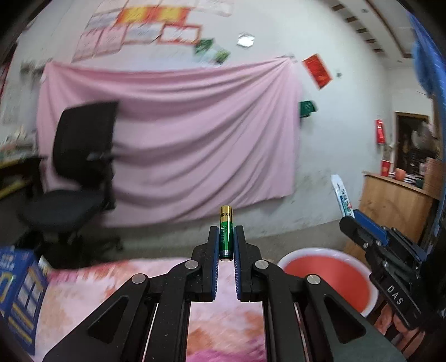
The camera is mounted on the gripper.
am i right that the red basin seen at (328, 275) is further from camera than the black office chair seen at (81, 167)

No.

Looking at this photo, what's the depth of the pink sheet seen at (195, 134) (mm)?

About 953 mm from the camera.

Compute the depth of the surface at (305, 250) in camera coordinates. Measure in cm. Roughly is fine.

I'd say 42 cm.

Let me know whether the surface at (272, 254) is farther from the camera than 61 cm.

Yes.

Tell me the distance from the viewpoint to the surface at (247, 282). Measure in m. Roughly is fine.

Around 0.07 m.

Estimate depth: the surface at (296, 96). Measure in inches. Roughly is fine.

About 43 in.

